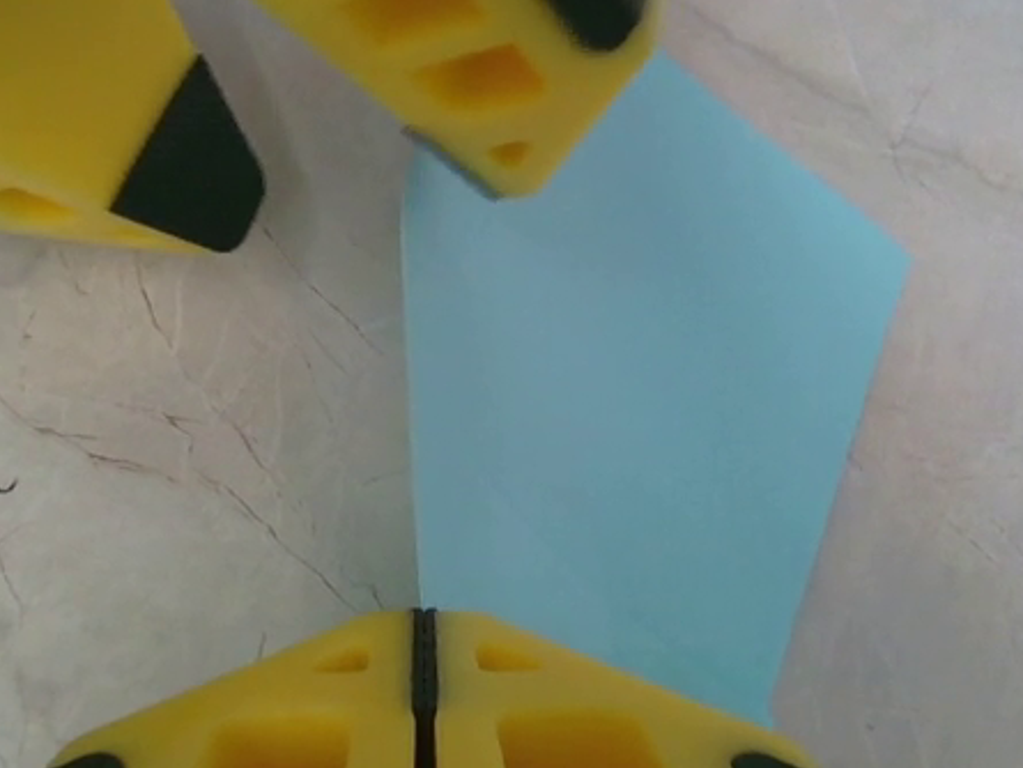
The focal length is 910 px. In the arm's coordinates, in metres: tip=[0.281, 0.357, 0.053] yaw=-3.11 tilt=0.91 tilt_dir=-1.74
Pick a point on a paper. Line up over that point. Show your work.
Paper: pixel (644, 341)
Going straight down, the gripper lands at: (355, 680)
Gap right in the image ~ 0.050 m
Gap up in the image ~ 0.056 m
Image right, in the arm's axes = (cos(yaw), sin(yaw)) = (cos(-3.11), sin(-3.11)) = (-1.000, -0.032)
Image up, in the arm's axes = (-sin(yaw), cos(yaw)) = (0.032, -1.000)
Move = gap right * image right + gap up * image up = 0.050 * (-1.000, -0.032) + 0.056 * (0.032, -1.000) = (-0.048, -0.058) m
Target = tip + move = (0.281, 0.357) + (-0.048, -0.058) = (0.233, 0.299) m
Distance to move = sqrt((-0.048)**2 + (-0.058)**2) = 0.075 m
Already lined up (within 0.02 m)? 0.075 >= 0.02, so no
